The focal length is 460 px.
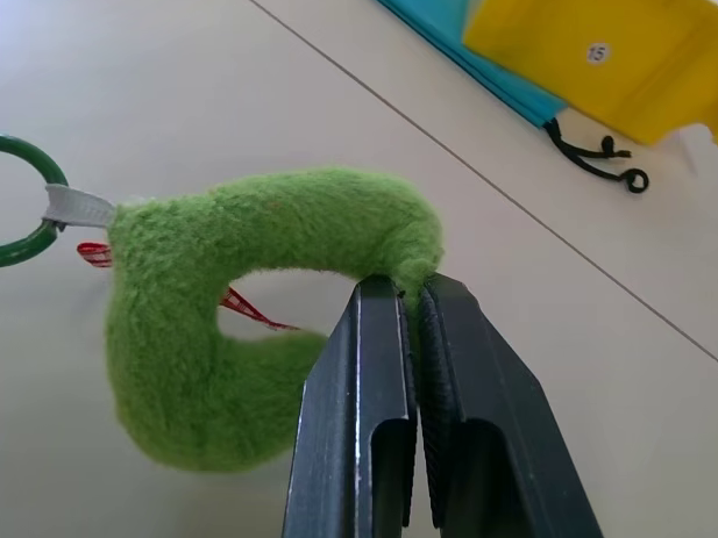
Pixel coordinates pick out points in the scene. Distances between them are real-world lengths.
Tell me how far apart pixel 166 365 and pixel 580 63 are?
296 mm

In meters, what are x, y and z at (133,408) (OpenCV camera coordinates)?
(-0.041, 0.025, 0.082)

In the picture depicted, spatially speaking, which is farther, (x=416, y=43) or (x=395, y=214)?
(x=416, y=43)

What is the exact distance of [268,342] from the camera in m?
0.097

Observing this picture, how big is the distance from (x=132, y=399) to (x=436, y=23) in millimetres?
262

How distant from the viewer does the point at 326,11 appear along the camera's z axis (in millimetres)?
255

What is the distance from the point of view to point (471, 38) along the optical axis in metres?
0.273

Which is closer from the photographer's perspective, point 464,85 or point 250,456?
point 250,456

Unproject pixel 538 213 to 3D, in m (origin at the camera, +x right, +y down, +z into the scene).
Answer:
(0.090, -0.028, 0.229)

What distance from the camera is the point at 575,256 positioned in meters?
0.220

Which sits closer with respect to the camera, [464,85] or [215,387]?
[215,387]

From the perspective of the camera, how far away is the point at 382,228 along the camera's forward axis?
97 mm

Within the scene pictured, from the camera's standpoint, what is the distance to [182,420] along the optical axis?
0.084m

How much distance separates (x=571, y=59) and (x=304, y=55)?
0.167 m

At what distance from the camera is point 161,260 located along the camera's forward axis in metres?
0.085

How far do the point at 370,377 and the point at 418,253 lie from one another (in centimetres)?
3.6

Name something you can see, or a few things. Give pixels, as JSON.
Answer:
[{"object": "small green ring", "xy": [8, 205]}]

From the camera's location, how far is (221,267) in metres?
0.091
